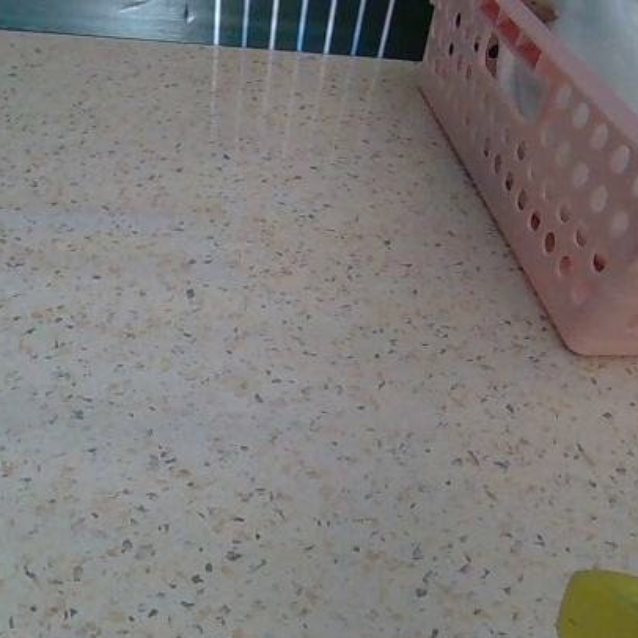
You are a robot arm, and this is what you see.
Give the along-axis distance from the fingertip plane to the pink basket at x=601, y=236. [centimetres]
14.5
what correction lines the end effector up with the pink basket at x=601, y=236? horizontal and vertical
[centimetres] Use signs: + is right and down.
(11.9, -2.0)
